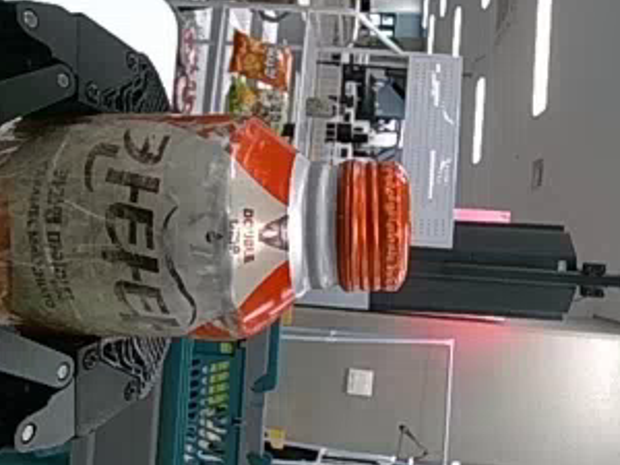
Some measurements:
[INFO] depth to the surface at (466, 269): 1.48 m
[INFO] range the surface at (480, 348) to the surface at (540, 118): 2.81 m
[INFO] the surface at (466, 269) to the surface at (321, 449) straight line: 1.28 m
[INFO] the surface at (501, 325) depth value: 2.21 m
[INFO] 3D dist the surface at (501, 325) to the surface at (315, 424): 1.07 m
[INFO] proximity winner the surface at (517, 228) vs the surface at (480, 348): the surface at (517, 228)
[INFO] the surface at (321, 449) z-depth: 2.20 m
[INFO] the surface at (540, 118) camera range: 4.05 m
